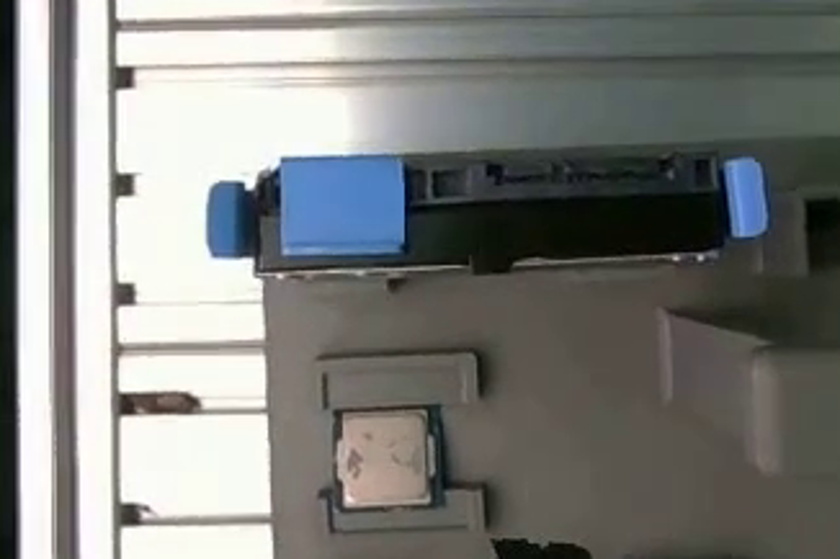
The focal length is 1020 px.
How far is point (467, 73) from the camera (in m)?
0.376
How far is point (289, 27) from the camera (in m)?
0.376
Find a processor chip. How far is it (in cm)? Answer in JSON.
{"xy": [382, 446], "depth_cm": 35.4}
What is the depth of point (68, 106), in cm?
37.4
